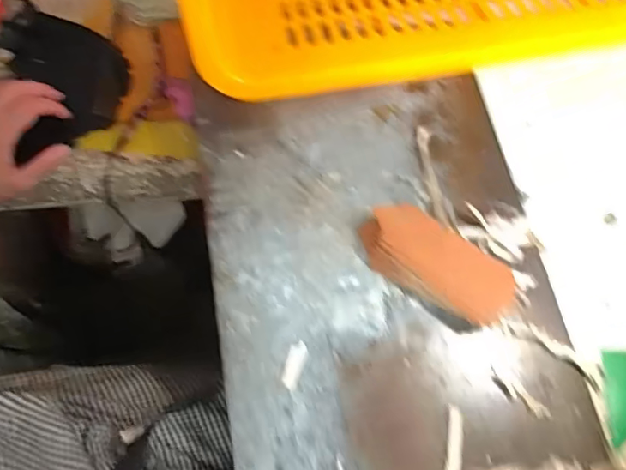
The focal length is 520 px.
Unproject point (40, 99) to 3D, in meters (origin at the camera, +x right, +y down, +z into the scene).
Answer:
(-0.256, -0.127, 0.494)

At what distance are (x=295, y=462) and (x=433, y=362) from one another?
0.120 meters

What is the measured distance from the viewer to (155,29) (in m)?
0.570

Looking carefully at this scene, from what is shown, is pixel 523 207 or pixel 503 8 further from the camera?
pixel 503 8

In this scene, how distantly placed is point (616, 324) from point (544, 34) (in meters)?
0.252

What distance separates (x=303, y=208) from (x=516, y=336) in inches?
7.44

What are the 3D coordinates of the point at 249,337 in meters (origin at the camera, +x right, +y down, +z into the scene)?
(-0.046, 0.075, 0.386)

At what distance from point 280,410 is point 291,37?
0.315 metres

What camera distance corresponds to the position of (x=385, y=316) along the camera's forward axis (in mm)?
392

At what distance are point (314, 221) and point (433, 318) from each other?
11.9 cm

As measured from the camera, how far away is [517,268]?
15.75 inches

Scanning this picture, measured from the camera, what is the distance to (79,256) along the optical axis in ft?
3.251

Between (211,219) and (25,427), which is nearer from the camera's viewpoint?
(25,427)

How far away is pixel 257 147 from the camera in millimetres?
447

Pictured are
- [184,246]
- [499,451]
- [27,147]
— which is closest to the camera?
[499,451]

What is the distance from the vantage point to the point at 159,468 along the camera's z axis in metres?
0.380

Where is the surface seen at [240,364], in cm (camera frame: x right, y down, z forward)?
(-5.2, 9.3, 37.8)

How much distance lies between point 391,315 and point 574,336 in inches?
5.31

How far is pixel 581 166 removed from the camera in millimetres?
440

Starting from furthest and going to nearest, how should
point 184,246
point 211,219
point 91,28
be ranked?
1. point 184,246
2. point 91,28
3. point 211,219

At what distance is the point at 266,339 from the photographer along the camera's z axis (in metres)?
0.385

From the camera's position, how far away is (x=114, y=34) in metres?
0.568

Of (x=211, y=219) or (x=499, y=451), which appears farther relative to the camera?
(x=211, y=219)
